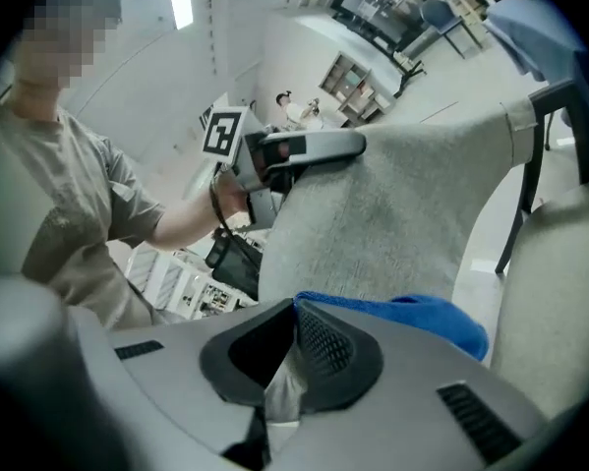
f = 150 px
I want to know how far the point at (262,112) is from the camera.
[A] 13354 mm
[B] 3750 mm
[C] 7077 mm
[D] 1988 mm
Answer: B
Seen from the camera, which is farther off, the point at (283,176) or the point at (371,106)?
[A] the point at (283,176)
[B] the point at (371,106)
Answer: B
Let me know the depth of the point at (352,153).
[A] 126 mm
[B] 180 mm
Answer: A
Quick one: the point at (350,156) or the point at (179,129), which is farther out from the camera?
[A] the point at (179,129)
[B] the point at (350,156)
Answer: A
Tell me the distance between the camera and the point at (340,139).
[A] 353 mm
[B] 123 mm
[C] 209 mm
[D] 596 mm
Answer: B
